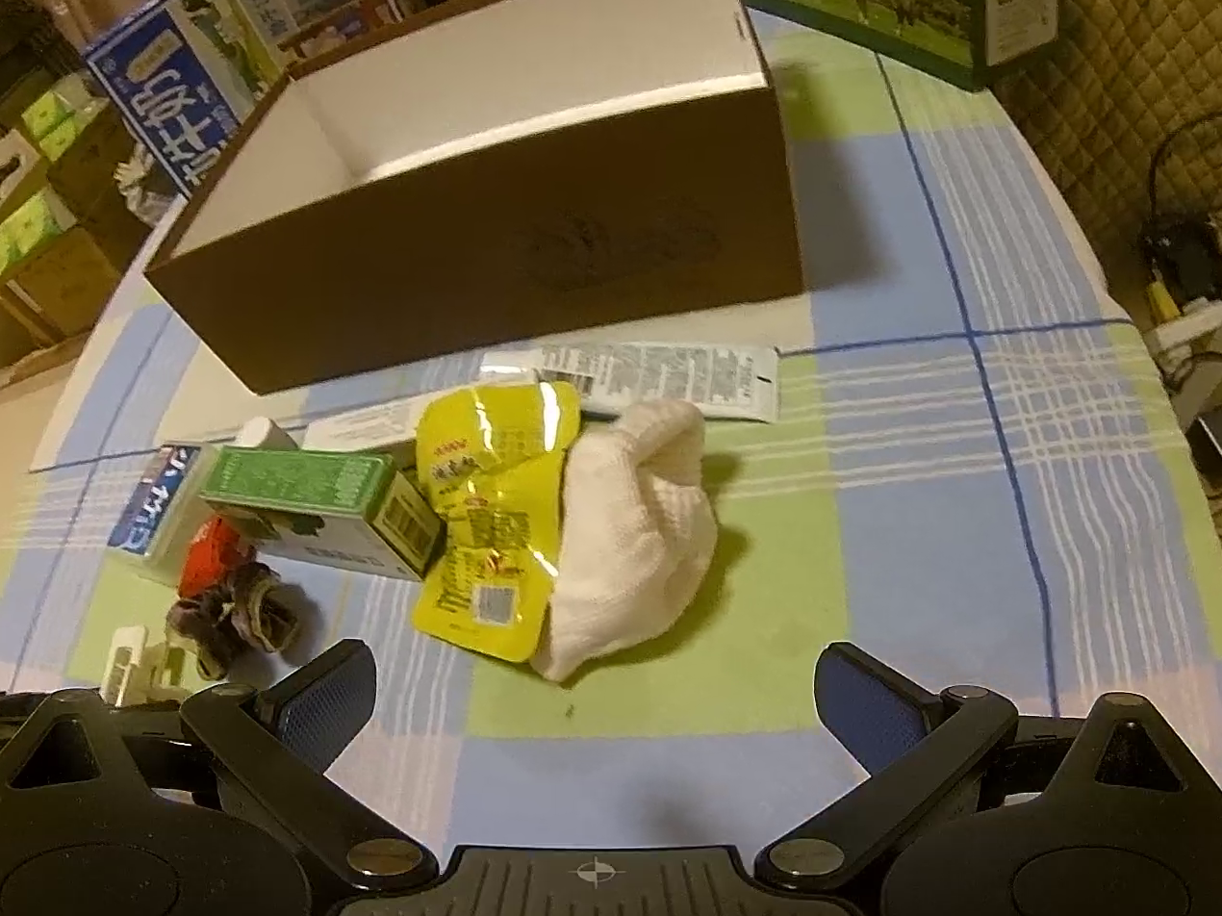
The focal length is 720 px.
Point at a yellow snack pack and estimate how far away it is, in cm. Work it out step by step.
Location: (492, 447)
Opposite edges: (464, 646), (504, 386)
Size in the image = sqrt((504 - 464)^2 + (646 - 386)^2) = 263 px
True size: about 10.7 cm
Distance from the camera = focal length * true size / size in the image = 720 * 10.7 / 263 = 29.3 cm
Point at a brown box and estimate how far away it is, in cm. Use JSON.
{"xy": [561, 152], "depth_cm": 27.7}
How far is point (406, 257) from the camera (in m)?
0.329
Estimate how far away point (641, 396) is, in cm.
33.0
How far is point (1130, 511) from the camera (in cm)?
23.3
